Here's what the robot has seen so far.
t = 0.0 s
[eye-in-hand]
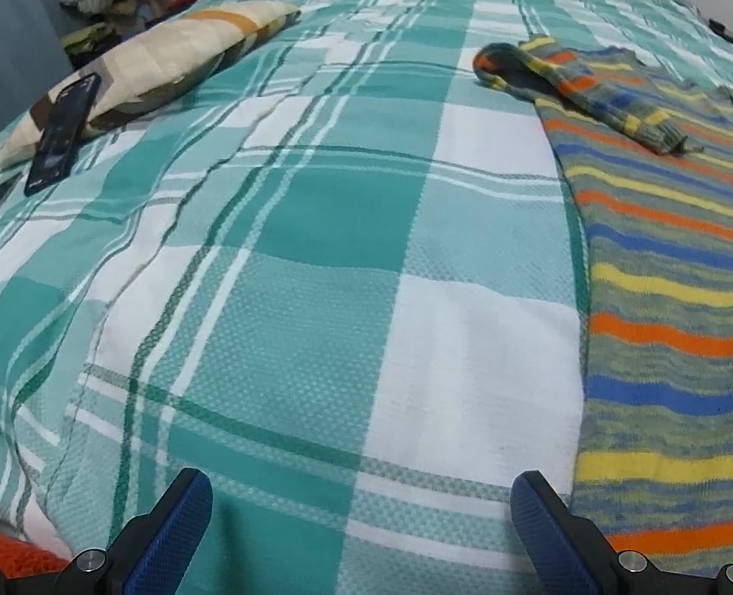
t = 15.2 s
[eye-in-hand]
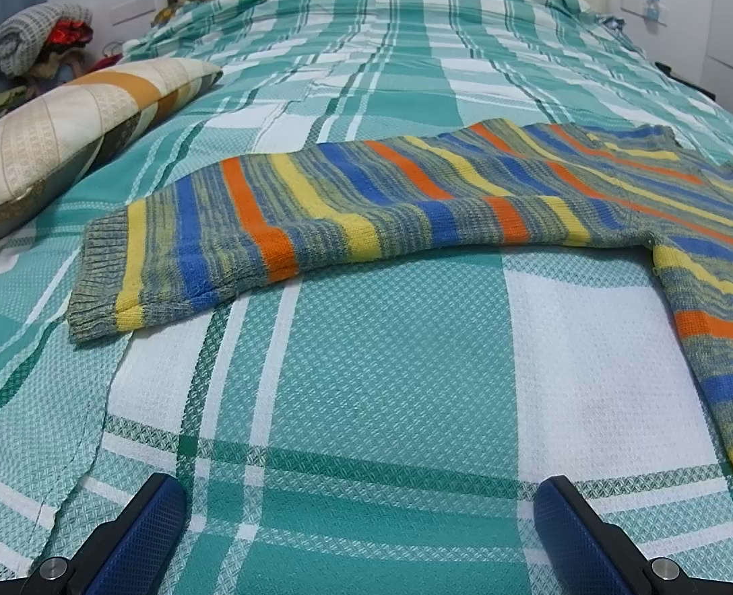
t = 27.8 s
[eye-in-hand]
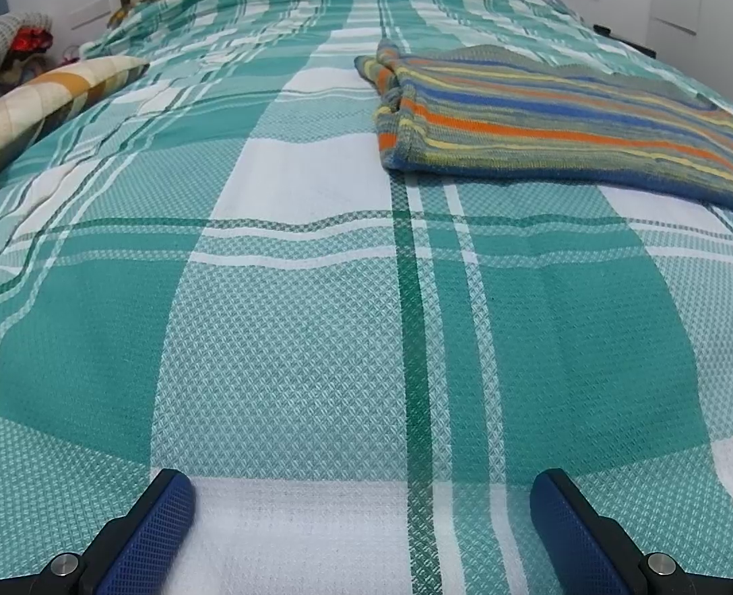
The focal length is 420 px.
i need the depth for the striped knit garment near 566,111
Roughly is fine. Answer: 22 centimeters
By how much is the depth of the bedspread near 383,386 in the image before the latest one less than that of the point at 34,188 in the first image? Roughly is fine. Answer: 23 centimeters
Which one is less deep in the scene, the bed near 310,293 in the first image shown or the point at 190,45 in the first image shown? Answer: the bed near 310,293 in the first image shown
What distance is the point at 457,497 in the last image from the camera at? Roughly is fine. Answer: 9 centimeters
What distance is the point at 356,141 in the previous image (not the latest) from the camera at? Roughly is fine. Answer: 22 centimeters
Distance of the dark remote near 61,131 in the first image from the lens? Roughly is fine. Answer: 35 centimeters
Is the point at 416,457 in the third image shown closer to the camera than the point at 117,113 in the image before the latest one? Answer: yep
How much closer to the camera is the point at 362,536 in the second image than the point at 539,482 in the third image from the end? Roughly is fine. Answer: 2 centimeters
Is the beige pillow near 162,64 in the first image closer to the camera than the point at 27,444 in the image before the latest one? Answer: nope
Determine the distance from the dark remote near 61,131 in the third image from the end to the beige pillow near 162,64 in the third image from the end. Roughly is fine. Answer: 14 centimeters
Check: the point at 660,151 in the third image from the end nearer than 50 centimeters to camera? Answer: yep
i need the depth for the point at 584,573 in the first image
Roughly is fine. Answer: 6 centimeters
